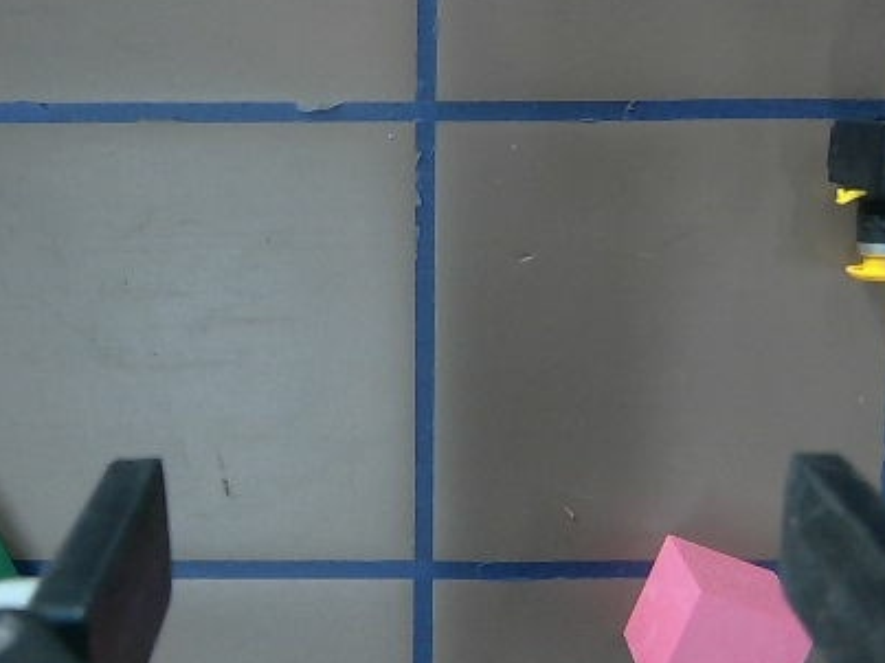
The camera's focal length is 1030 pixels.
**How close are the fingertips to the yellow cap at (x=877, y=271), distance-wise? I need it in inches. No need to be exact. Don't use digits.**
Fifteen inches.

